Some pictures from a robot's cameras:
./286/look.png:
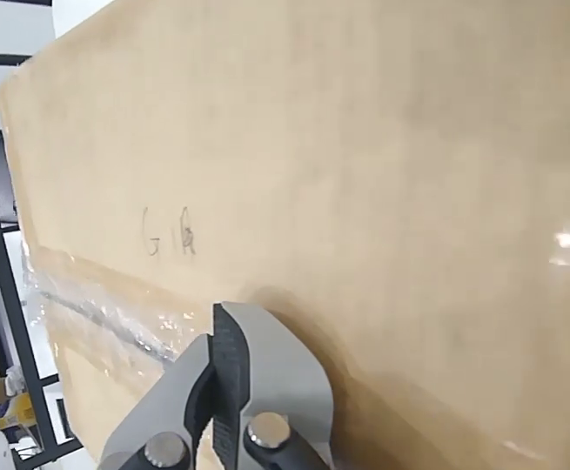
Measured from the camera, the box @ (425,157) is 7.5 centimetres away.
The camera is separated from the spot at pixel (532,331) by 6.8 centimetres.
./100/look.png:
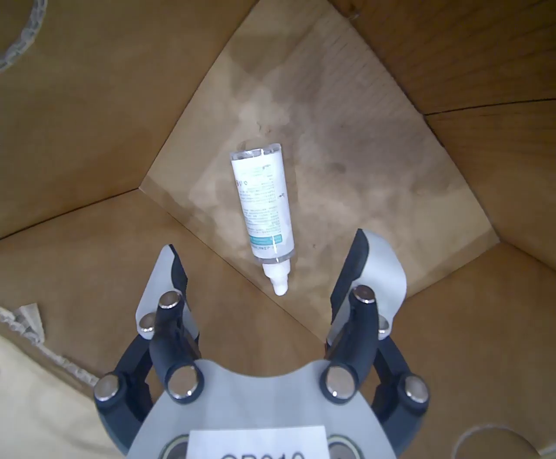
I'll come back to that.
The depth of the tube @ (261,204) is 16.4 centimetres.
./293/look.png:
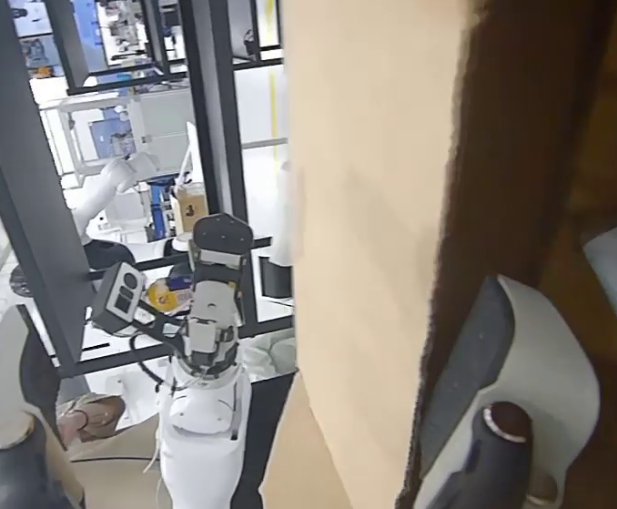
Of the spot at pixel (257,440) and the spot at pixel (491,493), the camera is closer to the spot at pixel (491,493).
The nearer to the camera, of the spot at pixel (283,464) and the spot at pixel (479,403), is the spot at pixel (479,403).
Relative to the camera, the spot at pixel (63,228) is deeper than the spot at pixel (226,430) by 22.6 centimetres.
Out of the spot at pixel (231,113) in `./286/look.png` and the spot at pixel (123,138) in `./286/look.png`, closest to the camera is the spot at pixel (231,113) in `./286/look.png`.
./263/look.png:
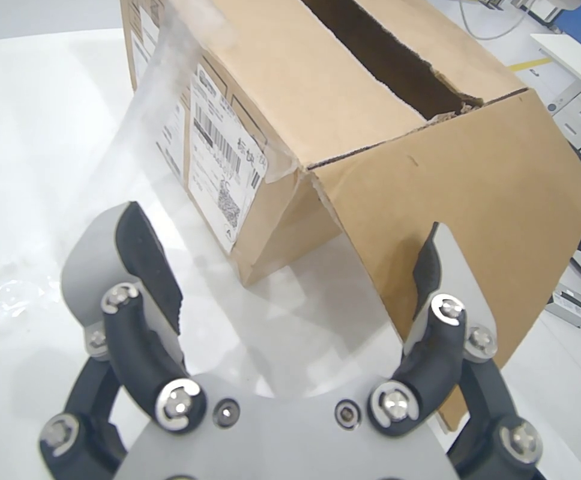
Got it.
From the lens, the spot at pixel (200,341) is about 22.8 centimetres away.
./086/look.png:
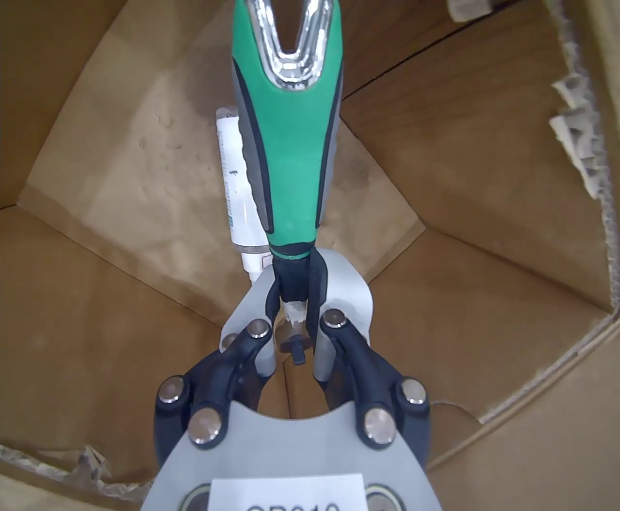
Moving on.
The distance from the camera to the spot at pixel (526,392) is 11.7 centimetres.
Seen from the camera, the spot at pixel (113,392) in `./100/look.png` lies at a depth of 6.2 centimetres.
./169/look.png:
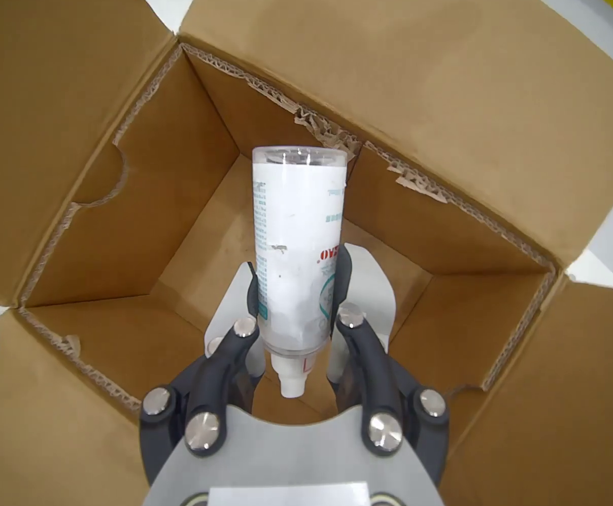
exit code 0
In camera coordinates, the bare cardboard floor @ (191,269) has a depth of 30.6 centimetres.
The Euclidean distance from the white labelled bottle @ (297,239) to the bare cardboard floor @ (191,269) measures 26.1 centimetres.
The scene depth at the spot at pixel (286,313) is 10.0 centimetres.
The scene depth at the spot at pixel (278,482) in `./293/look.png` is 28.5 centimetres.
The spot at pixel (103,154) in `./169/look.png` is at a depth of 16.0 centimetres.
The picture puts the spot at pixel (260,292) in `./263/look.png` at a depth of 26.1 centimetres.
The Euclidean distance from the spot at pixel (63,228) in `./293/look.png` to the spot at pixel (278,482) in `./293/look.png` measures 65.9 centimetres.
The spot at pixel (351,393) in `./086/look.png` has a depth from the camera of 6.9 centimetres.
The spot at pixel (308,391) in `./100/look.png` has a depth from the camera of 5.8 centimetres.
